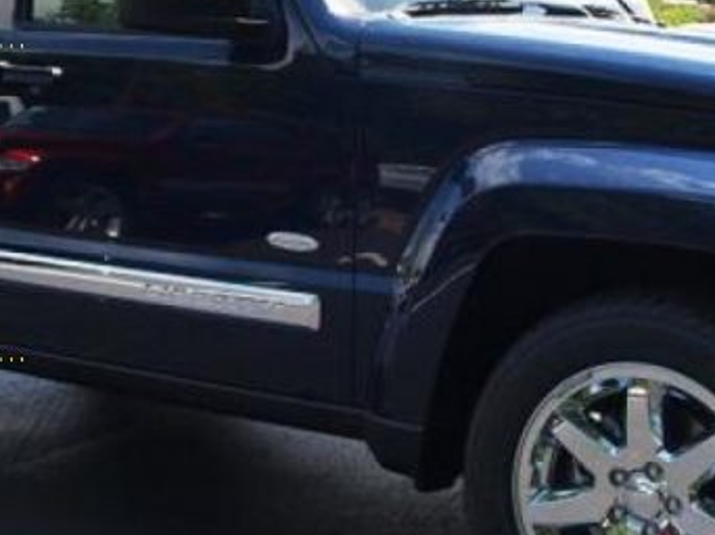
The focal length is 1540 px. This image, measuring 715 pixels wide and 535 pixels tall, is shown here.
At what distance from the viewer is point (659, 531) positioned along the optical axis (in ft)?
11.4

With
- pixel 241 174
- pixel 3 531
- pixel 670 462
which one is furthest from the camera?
pixel 3 531

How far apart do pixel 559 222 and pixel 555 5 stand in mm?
1247

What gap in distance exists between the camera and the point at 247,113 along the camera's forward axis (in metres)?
4.04

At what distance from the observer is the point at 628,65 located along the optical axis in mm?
3515

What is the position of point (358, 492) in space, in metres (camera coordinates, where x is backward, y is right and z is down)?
(-5.21, 0.00, 0.76)

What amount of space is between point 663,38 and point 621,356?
92 cm

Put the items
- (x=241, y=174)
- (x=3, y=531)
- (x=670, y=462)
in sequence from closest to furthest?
(x=670, y=462)
(x=241, y=174)
(x=3, y=531)

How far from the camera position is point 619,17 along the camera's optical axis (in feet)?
15.6

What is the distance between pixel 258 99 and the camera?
4029 mm

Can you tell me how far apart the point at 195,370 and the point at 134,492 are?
44.7 inches

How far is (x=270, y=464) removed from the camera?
5.57 m

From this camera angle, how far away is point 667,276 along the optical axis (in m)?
3.56

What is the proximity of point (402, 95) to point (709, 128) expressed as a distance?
79 cm

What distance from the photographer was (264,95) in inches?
158

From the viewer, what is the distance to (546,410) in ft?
11.7

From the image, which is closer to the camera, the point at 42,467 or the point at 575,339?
the point at 575,339

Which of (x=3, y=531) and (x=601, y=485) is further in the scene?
(x=3, y=531)

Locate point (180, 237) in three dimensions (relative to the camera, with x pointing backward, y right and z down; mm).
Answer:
(-4193, -478, -82)

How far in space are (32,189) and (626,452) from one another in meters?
1.98

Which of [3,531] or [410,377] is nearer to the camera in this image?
[410,377]

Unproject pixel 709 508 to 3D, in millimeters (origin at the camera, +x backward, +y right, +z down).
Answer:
(-3422, 788, 540)

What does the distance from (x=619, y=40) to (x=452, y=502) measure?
1925 mm
